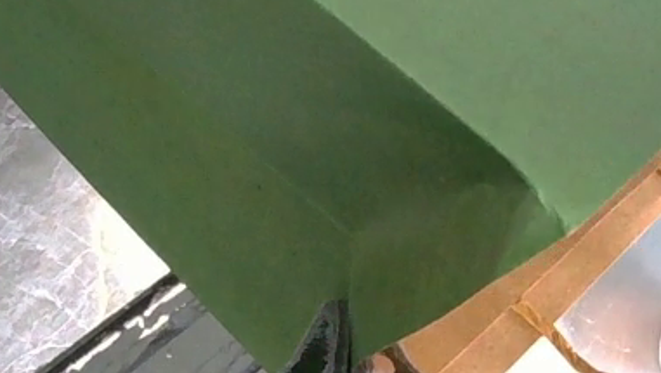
[request] Could you tell me how far apart the spot at (x=44, y=287) and the spot at (x=302, y=91) really are? I need it in m.
[reply] around 0.239m
[request] Looking at this photo, what's the depth of the spot at (x=436, y=297)? I need it in m.
[reply] around 0.105m
[request] How far is the spot at (x=302, y=91) from me, looking through this camera? I need it in m.
[reply] around 0.106m
[request] Measured from the camera, is the spot at (x=44, y=287) farther than the spot at (x=420, y=23)? Reply YES or NO.
[reply] YES
[request] quick q: the spot at (x=148, y=372) under 0.6m from the cam? Reply YES or NO.
[reply] YES
[request] Quick one: depth of the spot at (x=321, y=132)? I need it in m.
[reply] around 0.108m
[request] Estimate the real-world distance between the spot at (x=420, y=23) and the spot at (x=148, y=372). I need it in m.
[reply] around 0.280m
